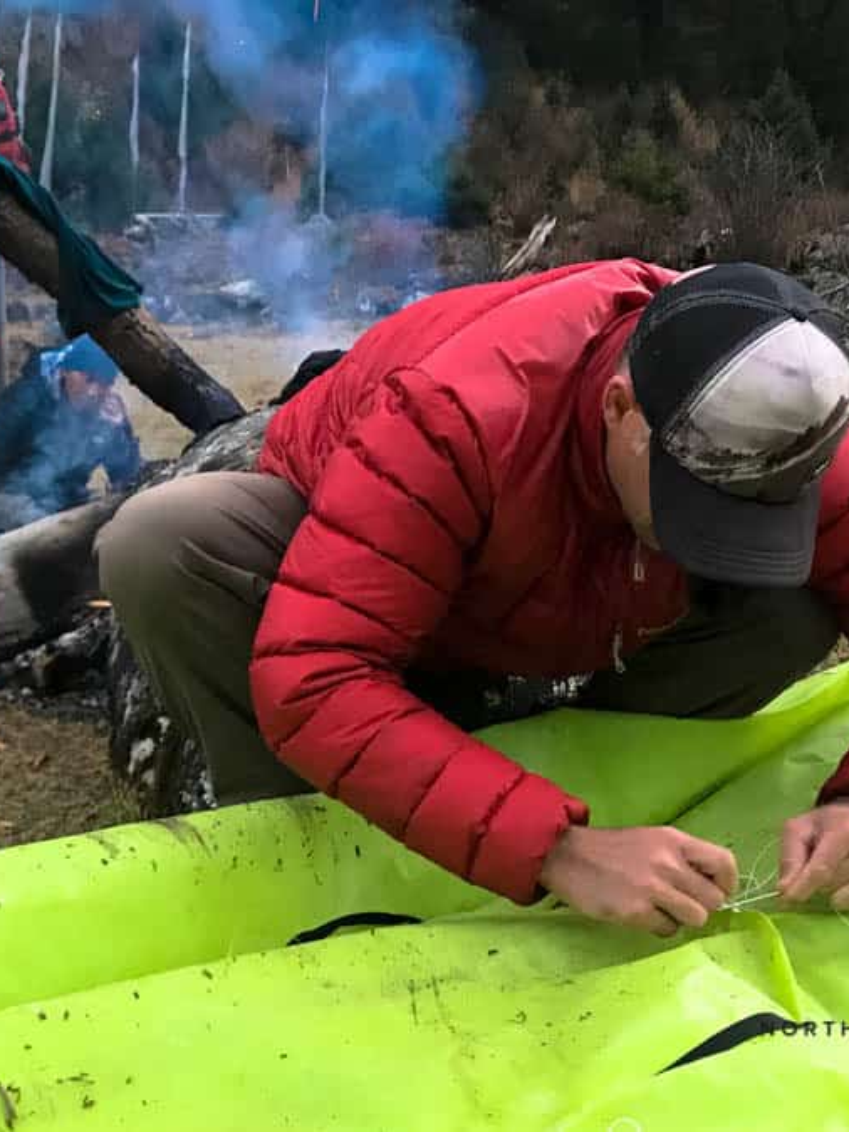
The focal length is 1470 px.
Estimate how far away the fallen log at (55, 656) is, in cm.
419.5
